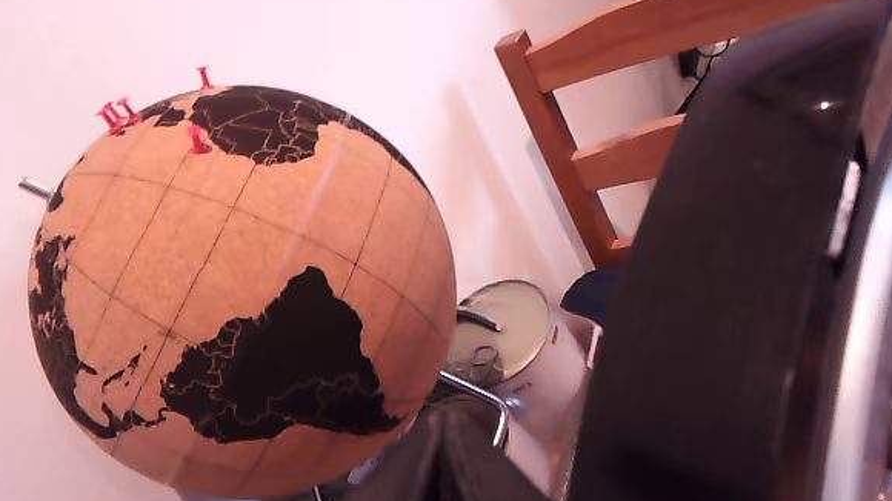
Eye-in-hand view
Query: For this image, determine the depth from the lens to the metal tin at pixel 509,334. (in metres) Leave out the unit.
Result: 0.518
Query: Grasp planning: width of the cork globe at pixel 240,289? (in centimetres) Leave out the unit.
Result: 21.7
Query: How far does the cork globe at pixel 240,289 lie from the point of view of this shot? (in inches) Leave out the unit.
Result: 12.1
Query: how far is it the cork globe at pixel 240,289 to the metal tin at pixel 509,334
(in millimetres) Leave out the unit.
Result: 260
